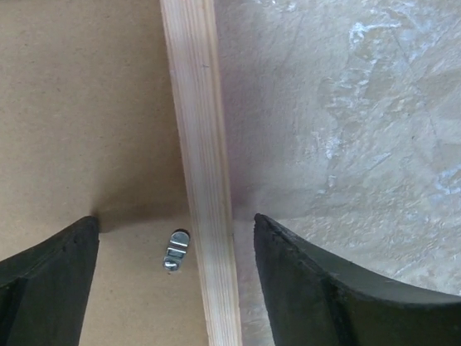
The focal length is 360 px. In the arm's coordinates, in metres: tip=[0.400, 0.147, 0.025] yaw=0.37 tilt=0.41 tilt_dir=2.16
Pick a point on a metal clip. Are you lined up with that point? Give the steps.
Metal clip: at (178, 243)
Spot straight below the gripper: (175, 221)
Error right in the image ~ 0.001 m
Error up in the image ~ -0.011 m
Image right, in the arm's axes = (cos(yaw), sin(yaw)) = (cos(0.37), sin(0.37)) = (0.932, 0.362)
Image up, in the arm's axes = (-sin(yaw), cos(yaw)) = (-0.362, 0.932)
Move = error right * image right + error up * image up = 0.001 * (0.932, 0.362) + (-0.011) * (-0.362, 0.932) = (0.005, -0.010) m
New position = tip + move = (0.400, 0.147) + (0.005, -0.010) = (0.405, 0.137) m
Length of the move = sqrt(0.005**2 + (-0.010)**2) = 0.011 m
Lined up (within 0.02 m)? 0.011 < 0.02, so yes
